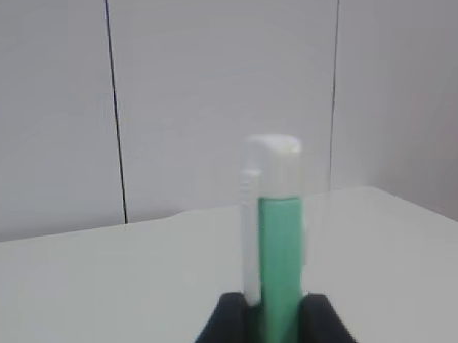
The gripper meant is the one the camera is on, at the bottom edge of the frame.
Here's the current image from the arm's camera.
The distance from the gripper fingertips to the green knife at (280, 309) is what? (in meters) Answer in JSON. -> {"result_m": 0.010}
